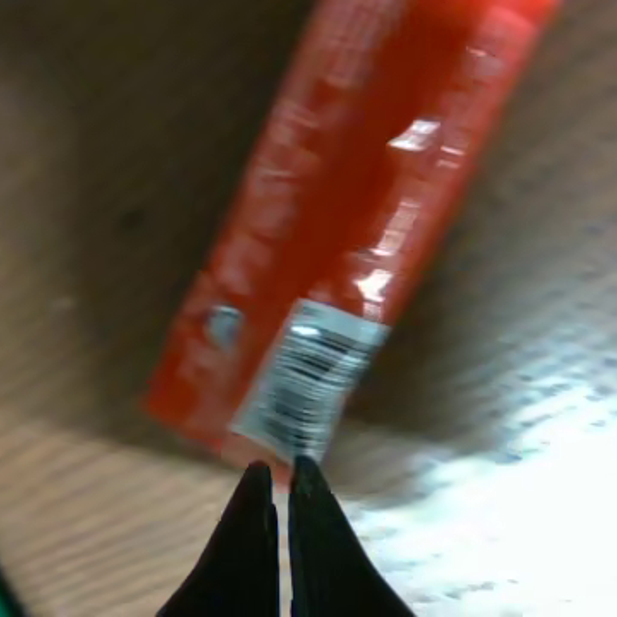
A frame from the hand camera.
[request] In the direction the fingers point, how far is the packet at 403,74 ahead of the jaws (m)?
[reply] 0.008 m.
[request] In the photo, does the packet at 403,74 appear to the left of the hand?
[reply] Nope.
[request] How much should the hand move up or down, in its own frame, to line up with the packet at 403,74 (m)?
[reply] 0.068 m up.
